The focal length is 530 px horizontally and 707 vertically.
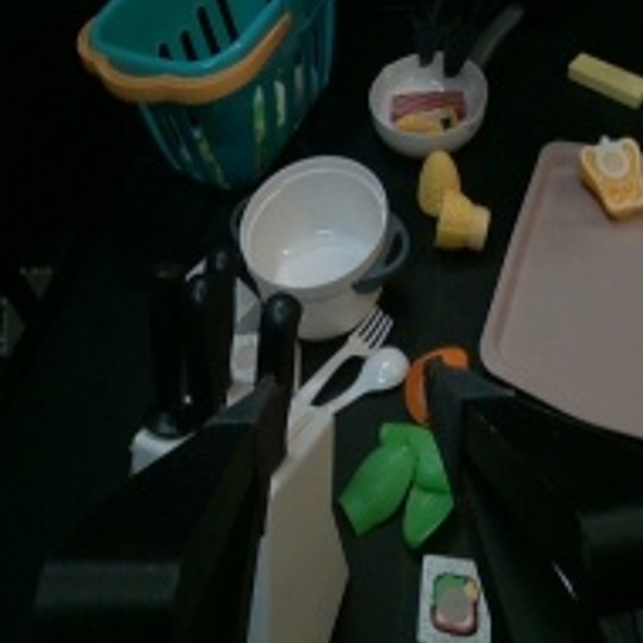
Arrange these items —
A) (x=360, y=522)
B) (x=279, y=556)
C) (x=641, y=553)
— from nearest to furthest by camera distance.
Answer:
(x=641, y=553), (x=279, y=556), (x=360, y=522)

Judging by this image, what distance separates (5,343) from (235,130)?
246 millimetres

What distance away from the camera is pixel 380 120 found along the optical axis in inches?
20.12

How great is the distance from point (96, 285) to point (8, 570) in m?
0.200

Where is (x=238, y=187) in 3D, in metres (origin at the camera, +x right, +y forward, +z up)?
(-0.082, 0.529, 0.100)

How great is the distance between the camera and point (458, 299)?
418 mm

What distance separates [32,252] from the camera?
513 mm

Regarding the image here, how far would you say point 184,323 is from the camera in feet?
0.698

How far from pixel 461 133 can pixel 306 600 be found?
0.355 m

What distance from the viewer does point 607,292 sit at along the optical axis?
0.394m

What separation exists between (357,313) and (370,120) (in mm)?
213

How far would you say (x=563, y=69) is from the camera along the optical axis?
54.4cm

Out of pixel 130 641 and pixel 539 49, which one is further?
pixel 539 49

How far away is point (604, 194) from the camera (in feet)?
1.393

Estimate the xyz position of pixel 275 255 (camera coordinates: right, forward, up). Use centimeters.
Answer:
(-3.9, 45.8, 4.3)

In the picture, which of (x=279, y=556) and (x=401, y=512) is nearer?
(x=279, y=556)

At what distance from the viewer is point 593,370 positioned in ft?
1.194

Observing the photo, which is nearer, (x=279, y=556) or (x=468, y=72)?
(x=279, y=556)

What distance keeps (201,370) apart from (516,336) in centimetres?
25.8

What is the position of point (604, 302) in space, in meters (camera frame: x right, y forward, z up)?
(0.213, 0.389, 0.010)

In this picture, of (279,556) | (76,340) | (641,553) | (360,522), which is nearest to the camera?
(641,553)

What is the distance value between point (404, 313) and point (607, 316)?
151 millimetres

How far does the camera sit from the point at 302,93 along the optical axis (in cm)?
54.0
